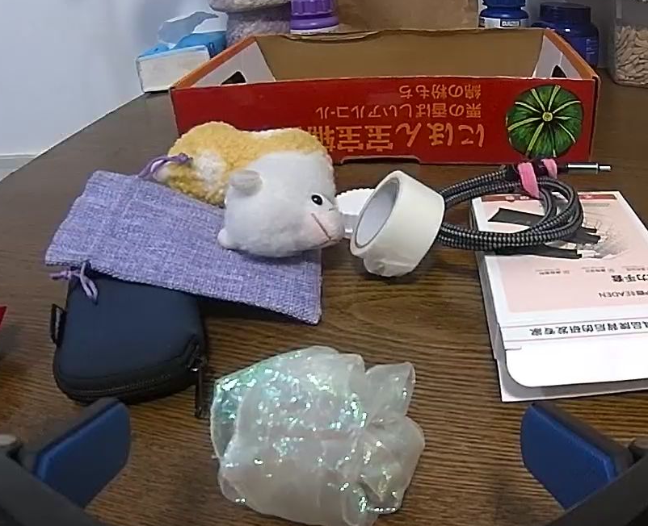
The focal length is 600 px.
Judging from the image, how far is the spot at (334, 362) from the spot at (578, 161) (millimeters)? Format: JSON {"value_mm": 325}
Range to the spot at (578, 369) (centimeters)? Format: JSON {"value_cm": 21.9}
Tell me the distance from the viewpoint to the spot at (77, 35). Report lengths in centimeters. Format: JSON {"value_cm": 94.0}
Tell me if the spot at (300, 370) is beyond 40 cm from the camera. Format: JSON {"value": false}
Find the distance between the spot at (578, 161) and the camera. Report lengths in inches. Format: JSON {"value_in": 16.6}
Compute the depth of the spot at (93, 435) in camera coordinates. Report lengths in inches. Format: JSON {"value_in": 4.3}
